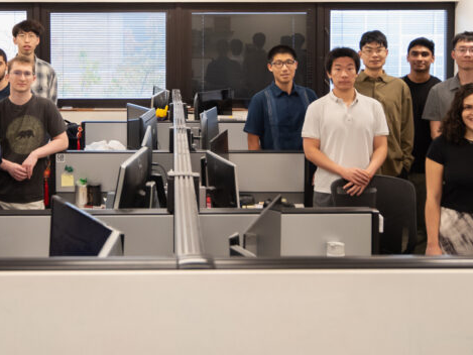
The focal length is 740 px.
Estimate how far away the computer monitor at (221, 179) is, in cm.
246.5
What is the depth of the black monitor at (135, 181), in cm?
241.2
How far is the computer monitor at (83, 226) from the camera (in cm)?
153.4
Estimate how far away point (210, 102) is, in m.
6.355
